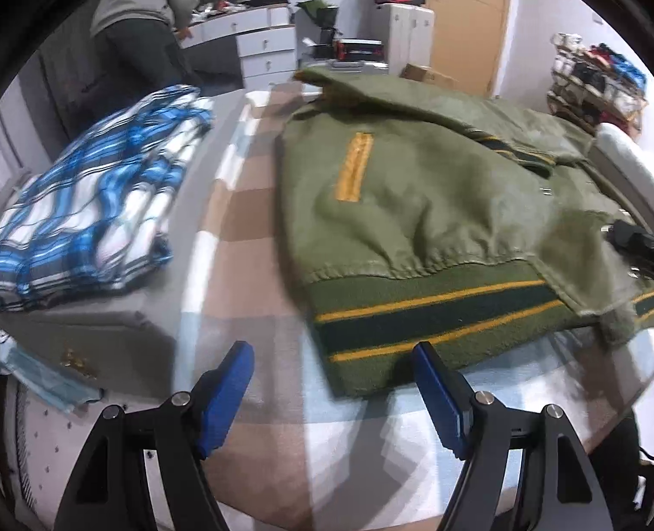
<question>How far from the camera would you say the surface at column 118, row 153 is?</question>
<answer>4in</answer>
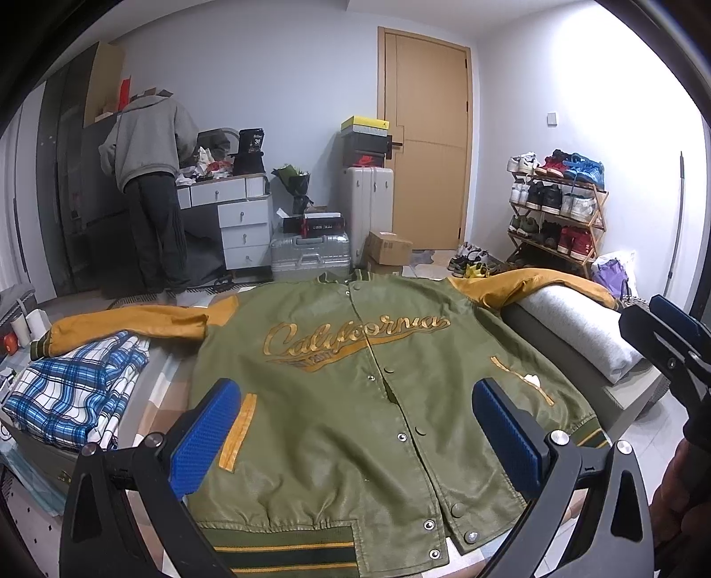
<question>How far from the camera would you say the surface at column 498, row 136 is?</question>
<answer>65in</answer>
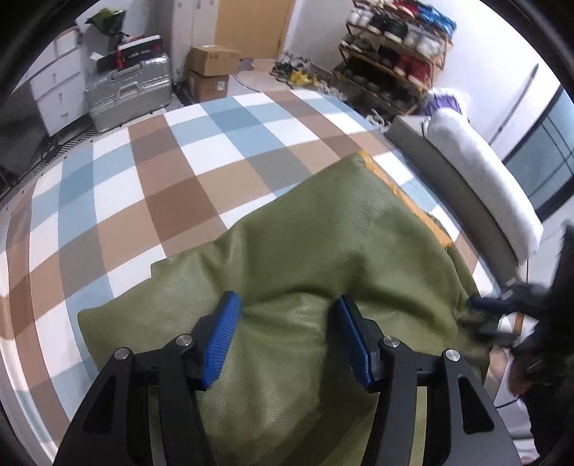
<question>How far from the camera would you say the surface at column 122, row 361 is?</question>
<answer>2in</answer>
